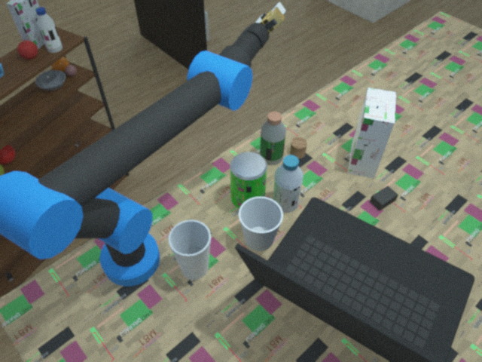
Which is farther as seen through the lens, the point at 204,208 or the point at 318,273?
the point at 204,208

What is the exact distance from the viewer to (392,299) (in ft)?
2.55

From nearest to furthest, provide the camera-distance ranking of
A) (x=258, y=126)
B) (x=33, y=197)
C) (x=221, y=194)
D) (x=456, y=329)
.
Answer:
(x=33, y=197) → (x=456, y=329) → (x=221, y=194) → (x=258, y=126)

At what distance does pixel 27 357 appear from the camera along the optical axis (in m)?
0.72

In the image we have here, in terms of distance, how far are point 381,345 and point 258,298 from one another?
238mm

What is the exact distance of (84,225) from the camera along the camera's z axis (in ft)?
1.99

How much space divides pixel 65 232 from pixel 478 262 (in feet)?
2.45

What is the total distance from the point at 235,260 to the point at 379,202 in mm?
325

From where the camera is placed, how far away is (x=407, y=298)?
2.552ft

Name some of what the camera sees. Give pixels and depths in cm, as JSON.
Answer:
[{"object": "can", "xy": [247, 177], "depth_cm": 83.2}, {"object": "cylinder", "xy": [298, 147], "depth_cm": 98.8}]

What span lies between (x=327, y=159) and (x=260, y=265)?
1.484 feet

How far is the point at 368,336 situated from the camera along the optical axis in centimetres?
62.4

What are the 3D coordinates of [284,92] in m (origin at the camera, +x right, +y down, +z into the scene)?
(0.256, -0.524, 2.564)

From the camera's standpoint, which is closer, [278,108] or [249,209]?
[249,209]

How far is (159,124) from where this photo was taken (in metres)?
0.66

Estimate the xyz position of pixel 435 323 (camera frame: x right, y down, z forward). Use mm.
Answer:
(337, 246, 750)

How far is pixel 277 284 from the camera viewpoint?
0.70 meters

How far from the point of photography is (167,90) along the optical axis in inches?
101.26
